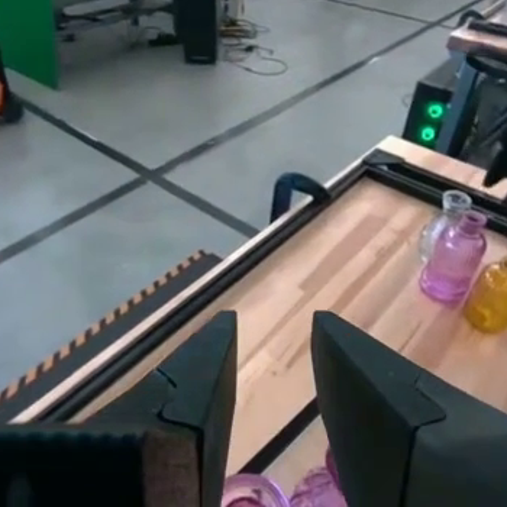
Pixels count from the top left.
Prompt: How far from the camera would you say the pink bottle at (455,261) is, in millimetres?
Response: 615mm

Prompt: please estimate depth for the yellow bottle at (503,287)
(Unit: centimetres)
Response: 57.9cm

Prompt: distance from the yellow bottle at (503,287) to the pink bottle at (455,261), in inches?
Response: 2.5in

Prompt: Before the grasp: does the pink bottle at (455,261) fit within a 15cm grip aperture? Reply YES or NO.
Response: YES

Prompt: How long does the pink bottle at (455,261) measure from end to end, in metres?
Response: 0.132m

